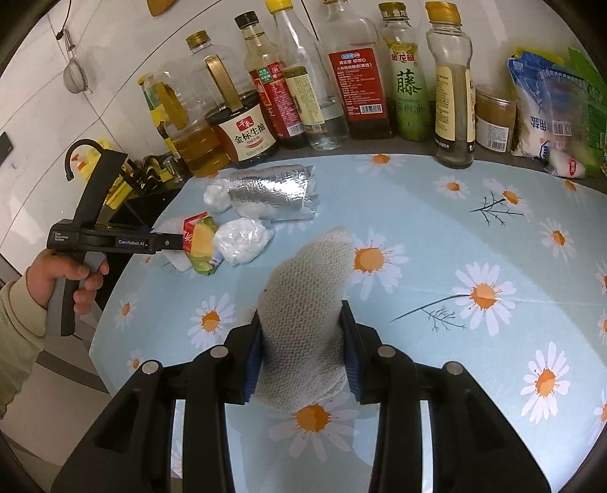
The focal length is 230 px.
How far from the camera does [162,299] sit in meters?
0.252

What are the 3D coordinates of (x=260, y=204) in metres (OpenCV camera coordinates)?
(-0.040, -0.047, 0.226)

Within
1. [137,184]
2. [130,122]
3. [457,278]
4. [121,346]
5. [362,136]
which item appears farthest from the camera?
[137,184]

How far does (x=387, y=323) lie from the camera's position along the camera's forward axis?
156 mm

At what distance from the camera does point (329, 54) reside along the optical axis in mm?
213

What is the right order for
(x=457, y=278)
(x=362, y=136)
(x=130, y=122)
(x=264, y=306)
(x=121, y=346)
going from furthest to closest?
(x=130, y=122), (x=362, y=136), (x=121, y=346), (x=457, y=278), (x=264, y=306)

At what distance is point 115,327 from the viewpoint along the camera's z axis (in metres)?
0.254

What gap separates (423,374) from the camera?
6.4 centimetres

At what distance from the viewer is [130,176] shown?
56.4 centimetres

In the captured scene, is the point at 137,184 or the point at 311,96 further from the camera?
the point at 137,184

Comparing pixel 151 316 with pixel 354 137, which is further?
pixel 354 137

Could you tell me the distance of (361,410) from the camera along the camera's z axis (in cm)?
12.5

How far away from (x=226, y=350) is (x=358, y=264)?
0.474 ft

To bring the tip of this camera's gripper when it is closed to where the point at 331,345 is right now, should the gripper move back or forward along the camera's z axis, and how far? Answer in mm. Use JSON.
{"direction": "back", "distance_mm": 33}

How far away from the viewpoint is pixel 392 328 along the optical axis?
15.3 centimetres

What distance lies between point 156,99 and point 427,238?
542 mm

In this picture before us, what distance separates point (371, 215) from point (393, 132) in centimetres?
17.3

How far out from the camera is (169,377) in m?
0.063

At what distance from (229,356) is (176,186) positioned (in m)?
0.489

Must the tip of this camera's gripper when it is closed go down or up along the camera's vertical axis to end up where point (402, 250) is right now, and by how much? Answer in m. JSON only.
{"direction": "up", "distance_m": 0.038}

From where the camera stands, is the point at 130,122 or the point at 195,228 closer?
the point at 195,228

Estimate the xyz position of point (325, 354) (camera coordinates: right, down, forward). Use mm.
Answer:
(11, 45, 95)

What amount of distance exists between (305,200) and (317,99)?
0.495 feet

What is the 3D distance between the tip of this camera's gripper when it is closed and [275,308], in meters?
0.040

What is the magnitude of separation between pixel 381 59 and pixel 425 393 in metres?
0.331

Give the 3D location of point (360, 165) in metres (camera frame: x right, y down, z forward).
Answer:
(0.076, -0.110, 0.277)

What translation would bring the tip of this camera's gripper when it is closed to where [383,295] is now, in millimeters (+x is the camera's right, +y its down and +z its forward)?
(63, -3, 41)
